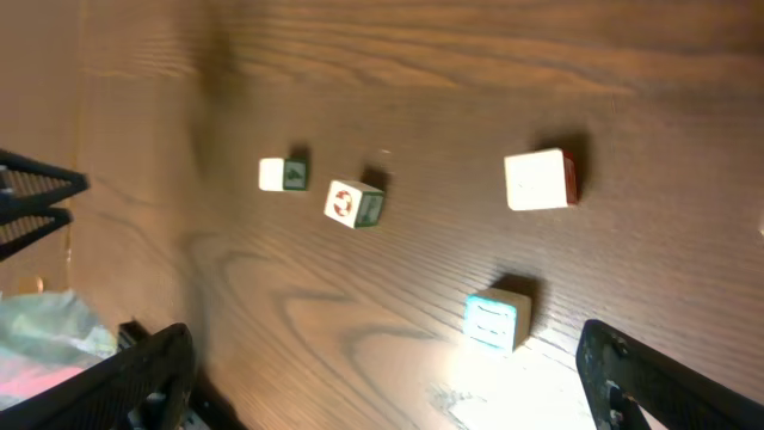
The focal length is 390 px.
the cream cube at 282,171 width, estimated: 1 inch
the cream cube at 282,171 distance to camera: 13 inches
